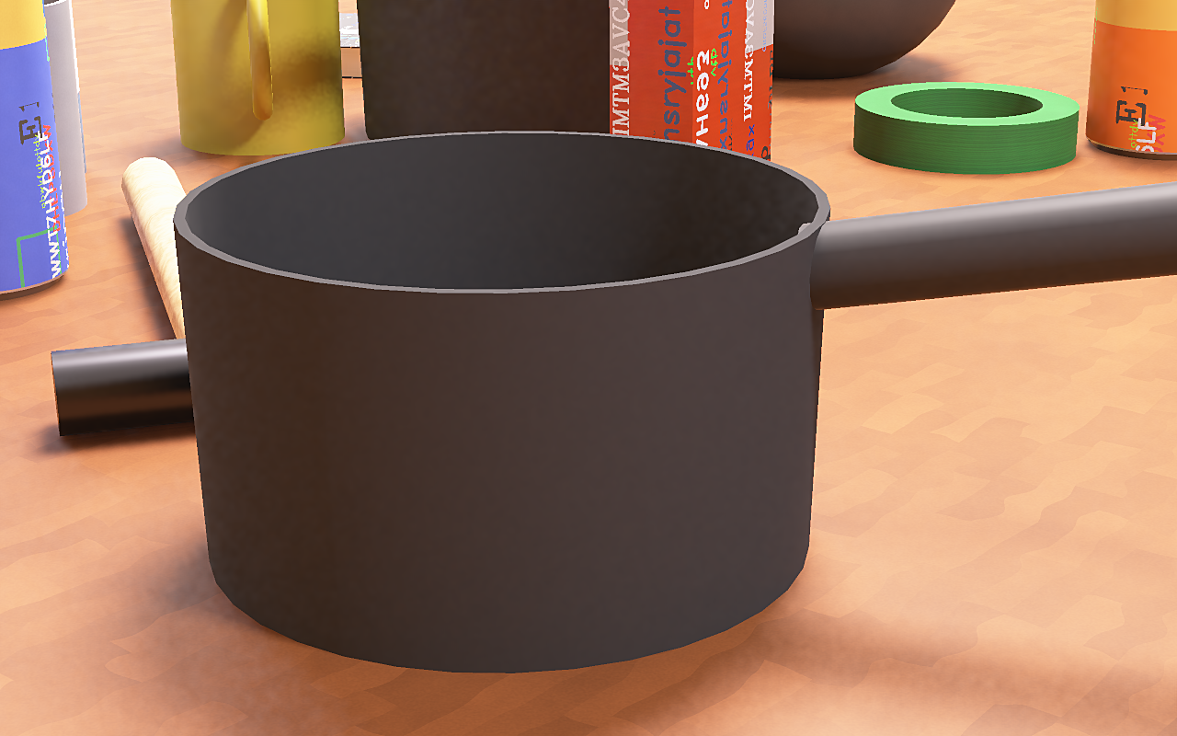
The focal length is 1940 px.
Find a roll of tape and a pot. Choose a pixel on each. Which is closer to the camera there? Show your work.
Roll of tape: at (965, 137), depth ≈ 93.3 cm
Pot: at (551, 403), depth ≈ 43.7 cm
Compare the depths: 43.7 < 93.3
Answer: pot
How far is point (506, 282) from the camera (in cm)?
59.8
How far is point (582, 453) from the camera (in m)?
0.443
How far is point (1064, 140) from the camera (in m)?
0.952
